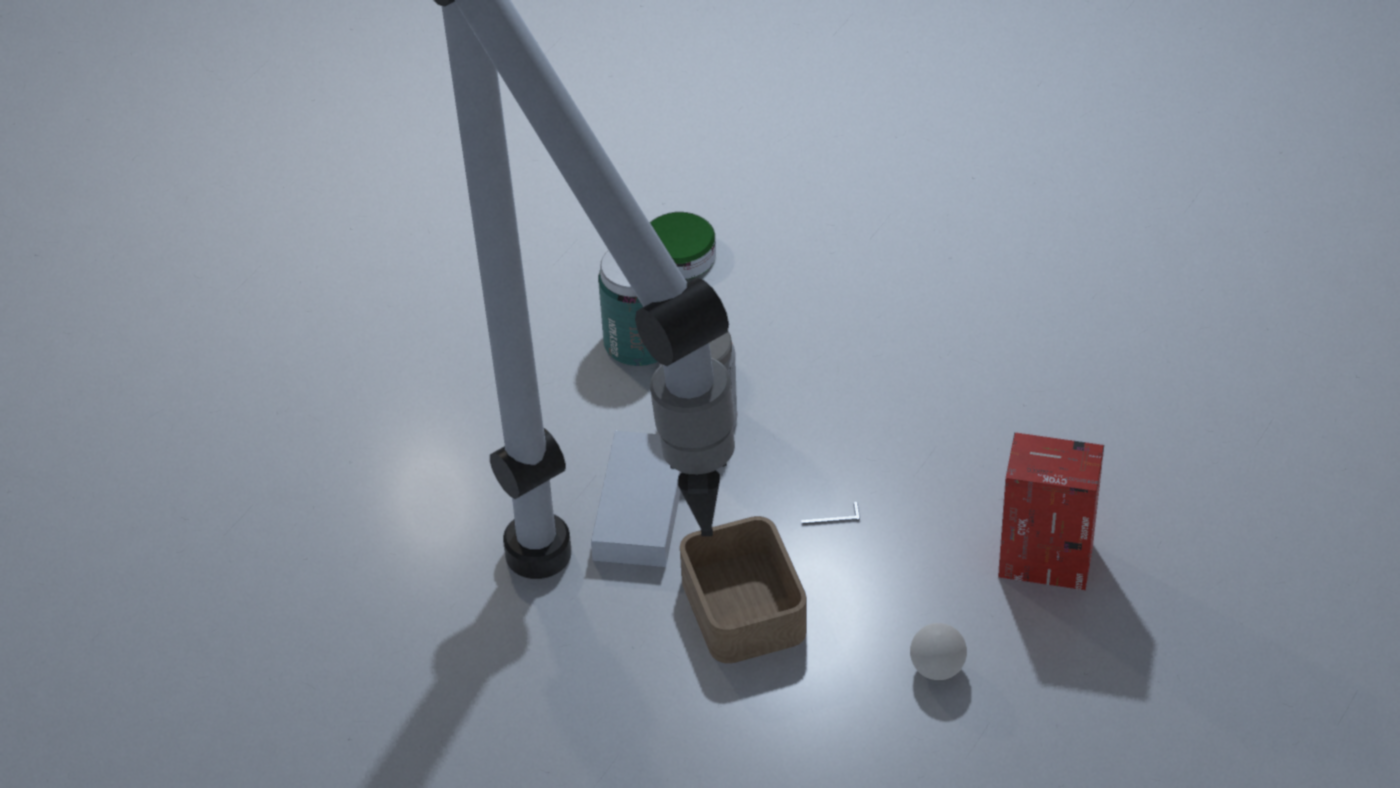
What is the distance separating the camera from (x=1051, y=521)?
2751mm

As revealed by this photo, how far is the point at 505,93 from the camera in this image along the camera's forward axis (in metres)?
3.378

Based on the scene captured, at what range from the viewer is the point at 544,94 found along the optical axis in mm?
2279

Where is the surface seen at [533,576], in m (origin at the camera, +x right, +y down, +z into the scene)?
(-0.172, 0.189, 2.844)

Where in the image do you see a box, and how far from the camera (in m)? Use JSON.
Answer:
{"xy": [1050, 510], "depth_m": 2.740}

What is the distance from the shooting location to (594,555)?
285.9 centimetres

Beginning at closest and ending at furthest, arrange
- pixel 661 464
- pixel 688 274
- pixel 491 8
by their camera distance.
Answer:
pixel 491 8 < pixel 661 464 < pixel 688 274

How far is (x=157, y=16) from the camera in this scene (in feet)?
11.488

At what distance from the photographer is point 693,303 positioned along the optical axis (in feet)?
7.373

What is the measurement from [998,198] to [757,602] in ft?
2.184

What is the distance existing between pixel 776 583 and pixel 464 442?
1.293 feet

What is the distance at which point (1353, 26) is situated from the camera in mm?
3412

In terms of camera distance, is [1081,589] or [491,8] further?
[1081,589]

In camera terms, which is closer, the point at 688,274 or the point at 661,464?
the point at 661,464

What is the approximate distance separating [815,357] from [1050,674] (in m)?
0.497

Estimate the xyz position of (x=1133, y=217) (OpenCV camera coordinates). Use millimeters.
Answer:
(503, -205, 3192)

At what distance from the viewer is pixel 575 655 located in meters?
2.783

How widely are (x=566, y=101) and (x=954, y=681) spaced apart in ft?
2.598
